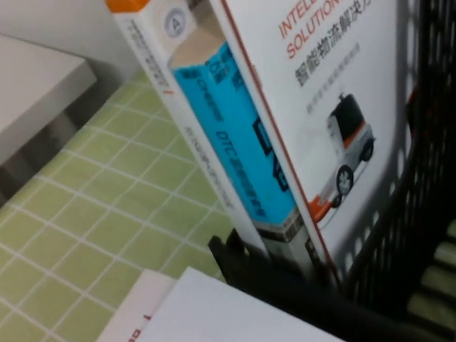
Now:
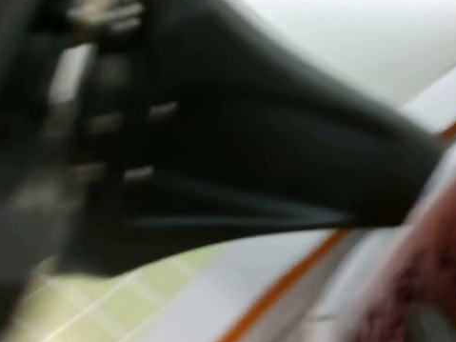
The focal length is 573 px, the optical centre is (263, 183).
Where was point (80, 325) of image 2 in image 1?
[124, 151]
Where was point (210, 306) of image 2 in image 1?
out of view
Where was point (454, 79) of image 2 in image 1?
out of view
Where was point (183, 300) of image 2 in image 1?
out of view
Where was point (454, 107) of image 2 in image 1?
out of view
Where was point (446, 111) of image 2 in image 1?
out of view
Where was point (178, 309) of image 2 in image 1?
out of view
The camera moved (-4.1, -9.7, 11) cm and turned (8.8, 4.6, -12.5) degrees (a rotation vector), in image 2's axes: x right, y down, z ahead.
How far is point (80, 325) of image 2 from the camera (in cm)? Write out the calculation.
Match in image 1: (124, 151)
Lens distortion: small
With the camera's turn undone = (124, 151) rotated by (-8.8, -4.6, 12.5) degrees = (76, 204)
Shift in y = 204 - 325 = -121 px
Pixels from centre = 204 - 183 = 21 px
Depth = (focal length * move down - pixels from centre * move ahead) / shift = (573 * (-9.7) - 21 * 11) / (-121) = (-5558.1 - 231) / (-121) = -5789.1 / (-121) = 47.8 cm
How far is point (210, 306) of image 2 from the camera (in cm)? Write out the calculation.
Match in image 1: out of view, so can't triangulate
Depth by eye ≈ 14.6 cm
